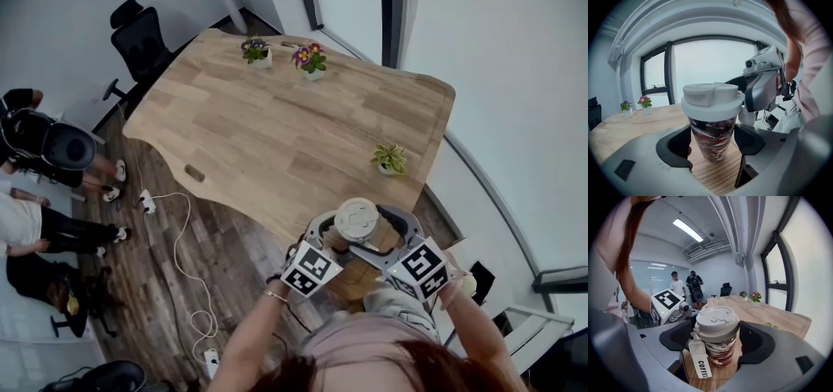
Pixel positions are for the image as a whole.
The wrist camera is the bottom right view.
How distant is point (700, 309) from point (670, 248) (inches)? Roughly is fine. Roughly 139in
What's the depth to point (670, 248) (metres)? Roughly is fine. Roughly 2.21m
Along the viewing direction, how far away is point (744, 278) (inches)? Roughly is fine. Roughly 102in
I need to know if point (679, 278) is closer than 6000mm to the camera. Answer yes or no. Yes
